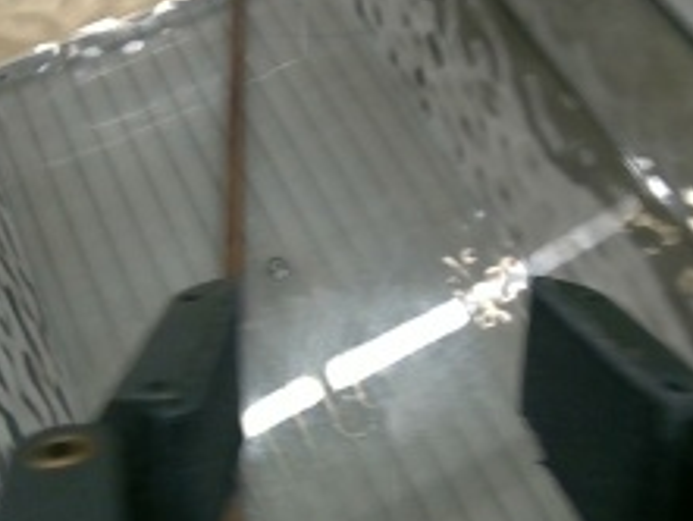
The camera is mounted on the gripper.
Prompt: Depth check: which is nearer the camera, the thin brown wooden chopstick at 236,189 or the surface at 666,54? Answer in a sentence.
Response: The surface at 666,54 sits closer.

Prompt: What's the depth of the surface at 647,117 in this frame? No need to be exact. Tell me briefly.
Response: 20cm from the camera.

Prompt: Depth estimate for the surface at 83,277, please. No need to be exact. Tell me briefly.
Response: About 22cm from the camera.

